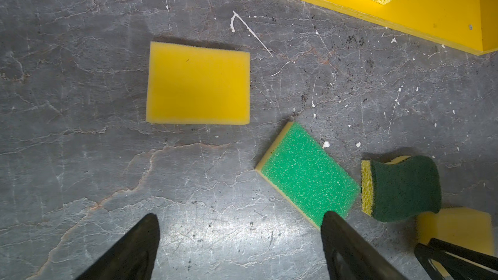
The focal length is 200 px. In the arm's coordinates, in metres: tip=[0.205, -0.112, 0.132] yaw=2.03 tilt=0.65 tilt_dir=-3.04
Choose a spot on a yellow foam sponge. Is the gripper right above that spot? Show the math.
Yellow foam sponge: pixel (197, 78)
Where the gripper would land: (209, 182)
Offset right in the image ≈ -0.016 m
Offset up in the image ≈ 0.098 m
Image right, in the arm's axes = (cos(yaw), sin(yaw)) = (cos(2.03), sin(2.03)) = (-0.443, 0.896)
Image up, in the arm's axes = (-sin(yaw), cos(yaw)) = (-0.896, -0.443)
Move = offset right · image right + offset up · image up = -0.016 · (-0.443, 0.896) + 0.098 · (-0.896, -0.443) = (-0.081, -0.058) m
Target = tip + move = (0.205, -0.112) + (-0.081, -0.058) = (0.124, -0.170) m
Distance to move = √((-0.081)² + (-0.058)²) = 0.100 m
Lined up (within 0.02 m)? 0.100 ≥ 0.02, so no
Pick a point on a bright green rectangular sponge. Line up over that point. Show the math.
Bright green rectangular sponge: pixel (305, 175)
Where the gripper would land: (209, 182)
Offset right in the image ≈ 0.106 m
Offset up in the image ≈ 0.005 m
Image right, in the arm's axes = (cos(yaw), sin(yaw)) = (cos(2.03), sin(2.03)) = (-0.443, 0.896)
Image up, in the arm's axes = (-sin(yaw), cos(yaw)) = (-0.896, -0.443)
Move = offset right · image right + offset up · image up = 0.106 · (-0.443, 0.896) + 0.005 · (-0.896, -0.443) = (-0.051, 0.093) m
Target = tip + move = (0.205, -0.112) + (-0.051, 0.093) = (0.154, -0.019) m
Distance to move = √((-0.051)² + 0.093²) = 0.106 m
Lined up already (within 0.02 m)? 0.106 ≥ 0.02, so no
